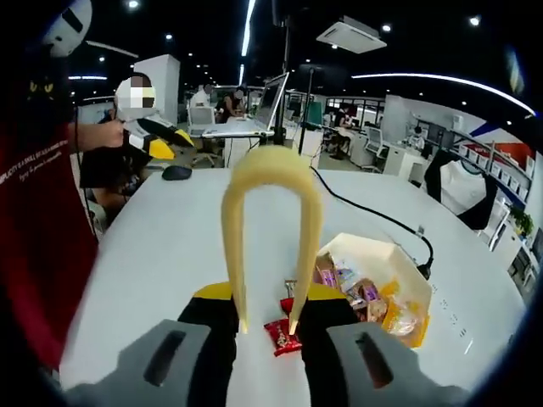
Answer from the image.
Q: Judging from the image, how far is the point at <329, 99> from the point at <207, 157>? (in feet) Reply in plain English.
A: Somewhere around 13.7 feet.
Q: Estimate the true distance between the point at <282, 270> and the point at <355, 260>. (in feet) Reply in plain English.
A: Just about 0.4 feet.
Q: Depth check: which is nearer the camera, the point at <329, 99> or the point at <282, 270>? Reply in plain English.
A: Looks like the point at <282, 270>.
Q: What is the distance between the camera and the point at <207, 157>? (in feet) Reply in plain English.
A: I'd estimate 9.8 feet.
Q: Report the depth value at the point at <395, 269>. (in feet) Reply in plain English.
A: That's 0.7 feet.
